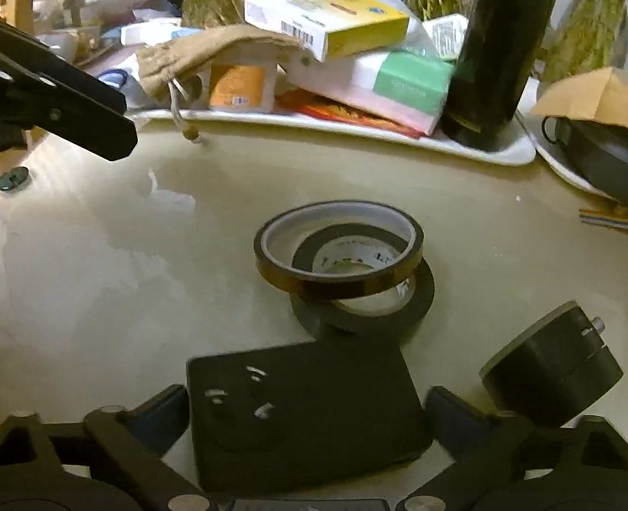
- At what distance from the camera does the surface at (52, 100) appear?
- 0.11 metres
- From where this photo was taken, how far away is the surface at (261, 357)?
- 0.14 metres
- Relative to the camera, is the surface at (424, 270) nearer than the surface at (230, 206)? (yes/no)
- yes
